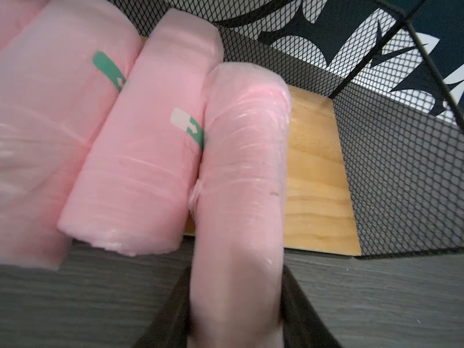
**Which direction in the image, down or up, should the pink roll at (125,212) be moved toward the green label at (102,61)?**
up

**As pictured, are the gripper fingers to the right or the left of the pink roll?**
right

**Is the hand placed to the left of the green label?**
nope

